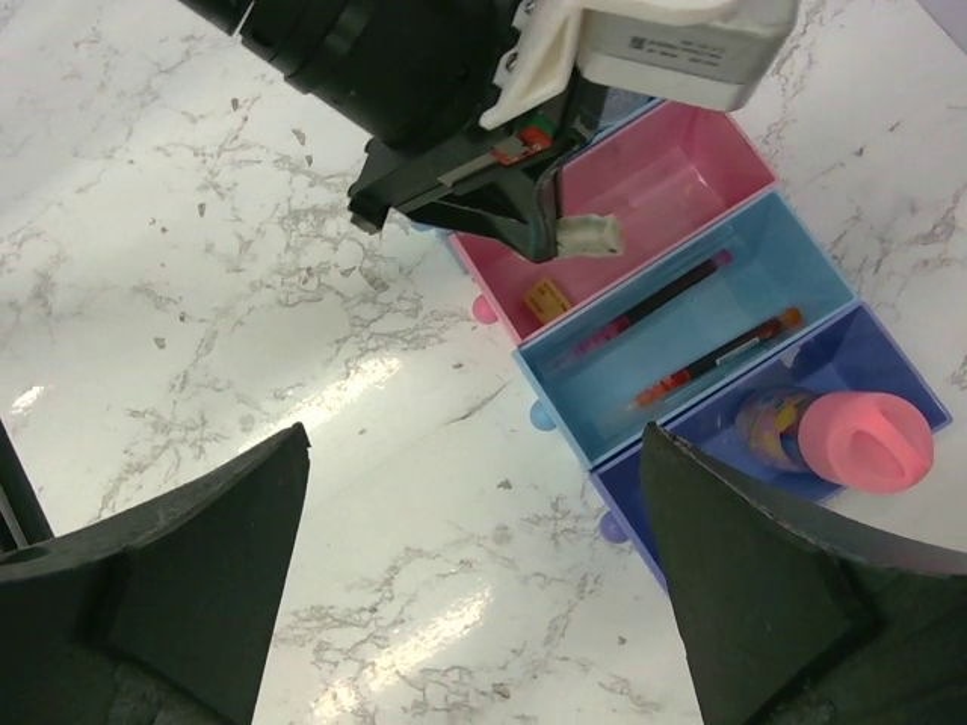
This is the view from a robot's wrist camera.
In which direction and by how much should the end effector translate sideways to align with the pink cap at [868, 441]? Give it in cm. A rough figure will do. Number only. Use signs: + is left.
-16
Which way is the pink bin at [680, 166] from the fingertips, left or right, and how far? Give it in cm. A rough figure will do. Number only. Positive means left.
-14
